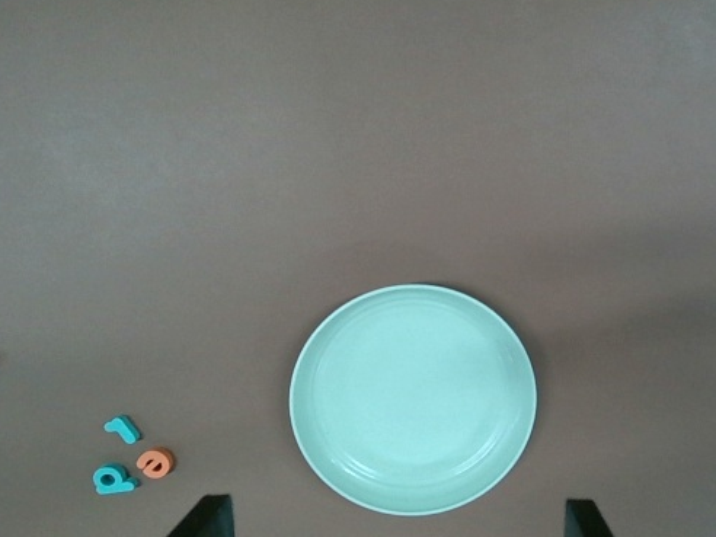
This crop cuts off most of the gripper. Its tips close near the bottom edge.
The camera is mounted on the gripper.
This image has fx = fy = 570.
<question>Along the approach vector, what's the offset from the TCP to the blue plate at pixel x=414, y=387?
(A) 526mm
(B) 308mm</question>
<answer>B</answer>
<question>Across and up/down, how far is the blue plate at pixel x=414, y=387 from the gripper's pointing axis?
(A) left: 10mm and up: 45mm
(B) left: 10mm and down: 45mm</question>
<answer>B</answer>
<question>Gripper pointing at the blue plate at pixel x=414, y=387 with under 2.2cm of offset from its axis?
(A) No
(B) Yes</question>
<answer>A</answer>
